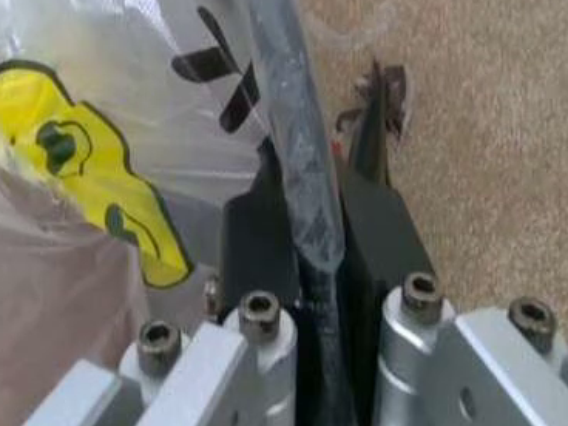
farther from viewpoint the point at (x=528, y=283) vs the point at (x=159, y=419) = point at (x=528, y=283)
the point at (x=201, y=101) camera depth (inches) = 5.2
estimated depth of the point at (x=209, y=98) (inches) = 5.2
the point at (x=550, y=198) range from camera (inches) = 14.0
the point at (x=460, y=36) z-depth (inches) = 15.5
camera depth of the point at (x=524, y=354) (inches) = 3.0
